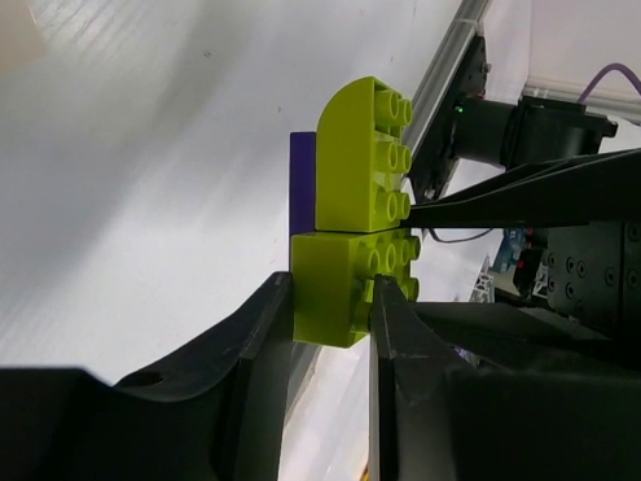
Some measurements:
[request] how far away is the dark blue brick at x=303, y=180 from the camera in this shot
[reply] 16.5 centimetres
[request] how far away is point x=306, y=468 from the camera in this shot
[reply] 45.5 centimetres
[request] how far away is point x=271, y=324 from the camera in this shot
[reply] 10.8 centimetres
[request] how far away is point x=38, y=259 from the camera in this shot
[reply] 18.5 centimetres
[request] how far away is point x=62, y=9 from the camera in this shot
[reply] 16.7 centimetres
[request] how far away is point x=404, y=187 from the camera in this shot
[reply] 45.5 centimetres
